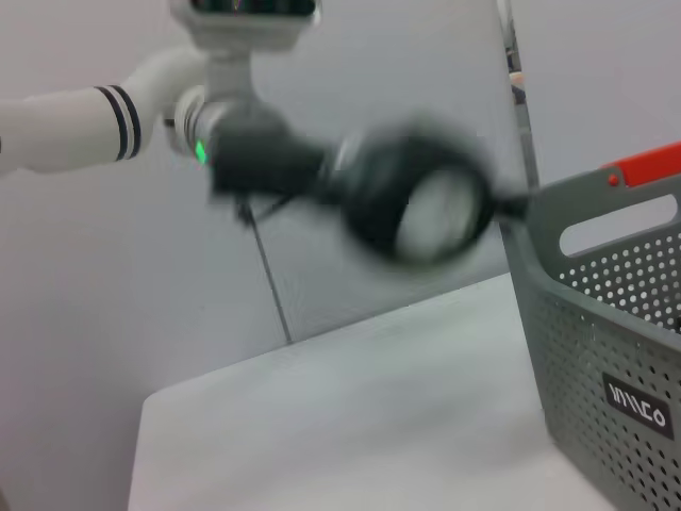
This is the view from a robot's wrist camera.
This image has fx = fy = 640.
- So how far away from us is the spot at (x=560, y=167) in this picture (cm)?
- 86.8 cm
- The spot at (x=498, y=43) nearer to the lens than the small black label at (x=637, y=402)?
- no
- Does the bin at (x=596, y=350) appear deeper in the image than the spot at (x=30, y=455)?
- no
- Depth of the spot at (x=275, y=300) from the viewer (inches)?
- 34.2 in
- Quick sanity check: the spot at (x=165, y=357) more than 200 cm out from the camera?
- no
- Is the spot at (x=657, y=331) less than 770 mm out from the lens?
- yes
